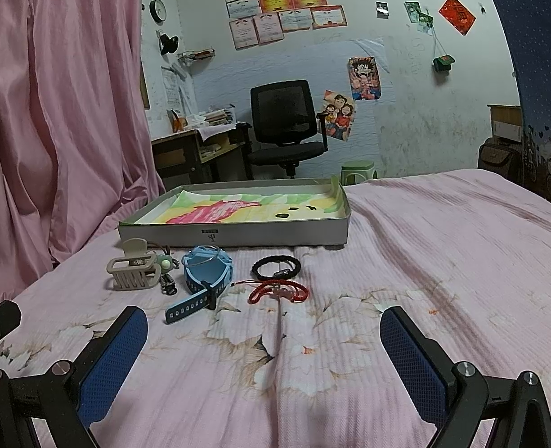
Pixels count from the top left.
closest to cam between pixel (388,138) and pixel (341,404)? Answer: The closer one is pixel (341,404).
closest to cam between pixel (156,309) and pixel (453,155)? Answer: The closer one is pixel (156,309).
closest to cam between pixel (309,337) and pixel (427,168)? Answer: The closer one is pixel (309,337).
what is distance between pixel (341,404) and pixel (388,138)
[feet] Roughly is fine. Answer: Close to 7 ft.
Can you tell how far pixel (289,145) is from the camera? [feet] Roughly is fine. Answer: Roughly 7 ft.
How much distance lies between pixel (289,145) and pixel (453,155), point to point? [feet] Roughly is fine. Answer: It comes to 5 ft.
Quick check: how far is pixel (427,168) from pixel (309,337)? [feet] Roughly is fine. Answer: Somewhere around 8 ft.
